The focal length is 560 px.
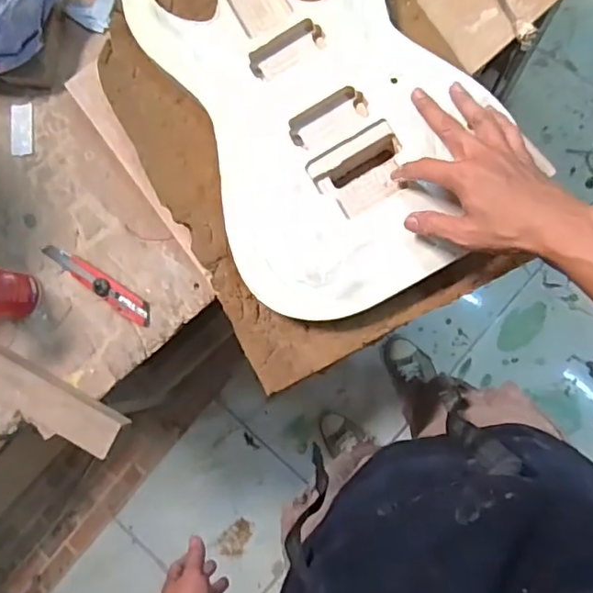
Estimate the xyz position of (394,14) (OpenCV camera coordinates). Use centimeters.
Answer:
(10.6, -30.8, 60.3)

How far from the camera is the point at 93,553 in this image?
1404 millimetres

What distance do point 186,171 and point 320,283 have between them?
0.678ft

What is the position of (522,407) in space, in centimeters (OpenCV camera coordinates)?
(26.8, 13.0, 68.2)

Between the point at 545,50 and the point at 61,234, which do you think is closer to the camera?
the point at 61,234

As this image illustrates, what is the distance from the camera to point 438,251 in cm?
54.5

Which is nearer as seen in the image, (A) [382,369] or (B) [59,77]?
(B) [59,77]

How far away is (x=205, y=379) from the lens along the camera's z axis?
1.39 metres

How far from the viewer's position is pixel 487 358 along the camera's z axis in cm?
134.2

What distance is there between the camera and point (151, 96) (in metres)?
0.64

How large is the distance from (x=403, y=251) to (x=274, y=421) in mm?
921

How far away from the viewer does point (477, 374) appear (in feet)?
4.41

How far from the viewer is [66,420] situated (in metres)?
0.70

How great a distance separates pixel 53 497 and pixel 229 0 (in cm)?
129.5

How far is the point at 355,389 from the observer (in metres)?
1.36

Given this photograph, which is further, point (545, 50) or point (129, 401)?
point (545, 50)

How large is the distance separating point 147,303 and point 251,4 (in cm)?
38.0

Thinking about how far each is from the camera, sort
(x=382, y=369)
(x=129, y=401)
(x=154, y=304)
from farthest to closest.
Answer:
1. (x=382, y=369)
2. (x=129, y=401)
3. (x=154, y=304)

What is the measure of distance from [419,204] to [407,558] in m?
0.32

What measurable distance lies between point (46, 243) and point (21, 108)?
0.647 ft

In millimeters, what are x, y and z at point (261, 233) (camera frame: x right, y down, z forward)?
(-37, -65, 571)

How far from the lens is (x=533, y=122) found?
1.37 meters

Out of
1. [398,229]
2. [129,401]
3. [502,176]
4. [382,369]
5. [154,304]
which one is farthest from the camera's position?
[382,369]
